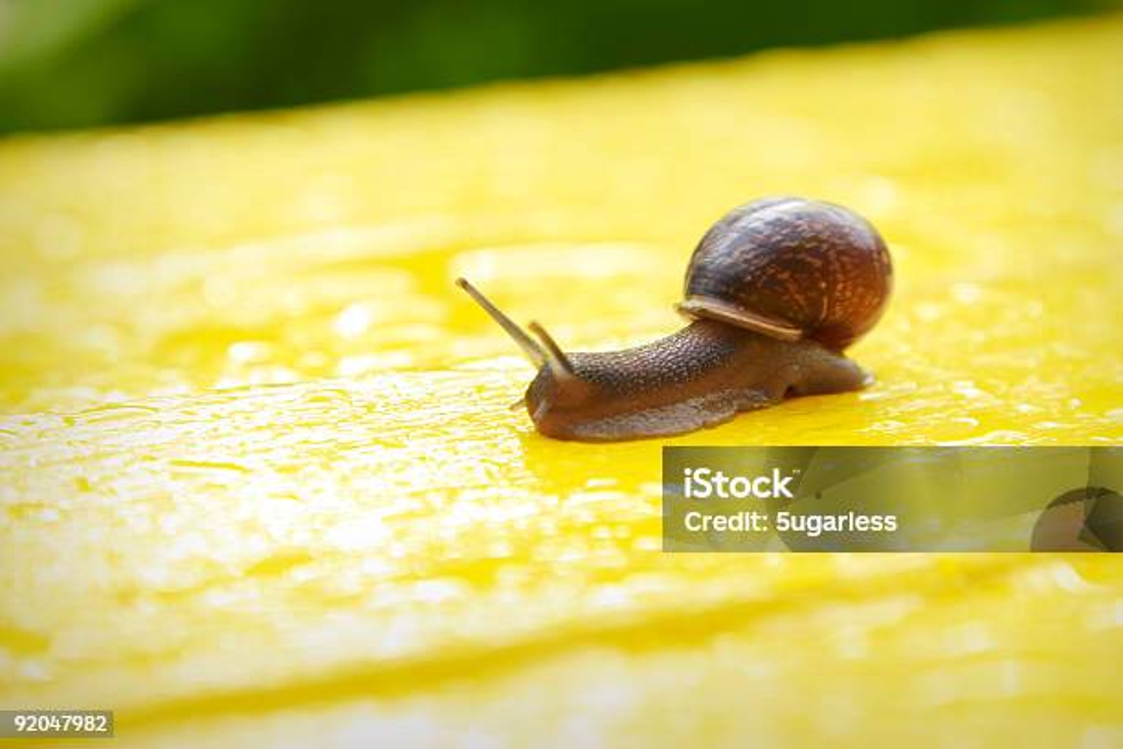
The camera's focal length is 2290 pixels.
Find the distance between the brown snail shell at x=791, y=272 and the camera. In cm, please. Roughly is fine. About 22 cm from the camera.
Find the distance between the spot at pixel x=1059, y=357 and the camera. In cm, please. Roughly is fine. About 24 cm from the camera.
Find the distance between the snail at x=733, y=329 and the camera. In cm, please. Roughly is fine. About 22 cm from the camera.
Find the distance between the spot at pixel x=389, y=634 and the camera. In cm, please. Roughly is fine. About 18 cm from the camera.
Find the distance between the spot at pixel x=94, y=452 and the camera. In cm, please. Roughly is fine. About 21 cm from the camera.
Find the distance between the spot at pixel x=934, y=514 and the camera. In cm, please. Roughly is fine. About 19 cm from the camera.
